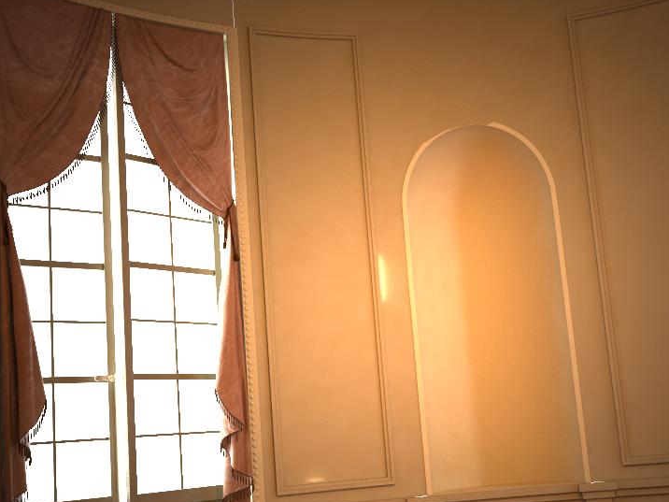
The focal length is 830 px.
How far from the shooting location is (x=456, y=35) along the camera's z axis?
5.41m

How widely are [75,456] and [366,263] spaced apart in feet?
6.46

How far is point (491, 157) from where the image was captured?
548 centimetres

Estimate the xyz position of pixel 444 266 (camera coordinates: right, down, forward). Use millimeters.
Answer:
(729, 106, 5471)

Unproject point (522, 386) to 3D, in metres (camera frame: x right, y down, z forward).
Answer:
(1.22, 0.88, 5.26)

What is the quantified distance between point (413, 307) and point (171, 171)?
1.62m

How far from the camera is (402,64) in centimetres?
537

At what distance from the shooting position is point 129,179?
477 centimetres

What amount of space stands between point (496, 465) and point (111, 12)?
11.7 ft

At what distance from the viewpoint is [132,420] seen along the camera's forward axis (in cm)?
442

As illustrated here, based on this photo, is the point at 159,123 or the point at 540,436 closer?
the point at 159,123

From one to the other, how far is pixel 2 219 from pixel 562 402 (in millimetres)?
3326

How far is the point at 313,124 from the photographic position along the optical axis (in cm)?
518

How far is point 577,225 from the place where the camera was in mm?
5016

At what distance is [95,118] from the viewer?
466 centimetres

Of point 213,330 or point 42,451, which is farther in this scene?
point 213,330

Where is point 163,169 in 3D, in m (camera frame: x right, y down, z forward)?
(-0.97, -0.46, 4.80)

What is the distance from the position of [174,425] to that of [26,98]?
74.1 inches

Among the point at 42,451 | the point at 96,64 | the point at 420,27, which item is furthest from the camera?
the point at 420,27

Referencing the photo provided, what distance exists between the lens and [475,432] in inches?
207

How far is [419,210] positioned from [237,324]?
58.5 inches

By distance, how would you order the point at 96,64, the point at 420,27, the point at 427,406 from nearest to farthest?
the point at 96,64 → the point at 427,406 → the point at 420,27

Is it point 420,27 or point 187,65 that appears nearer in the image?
point 187,65
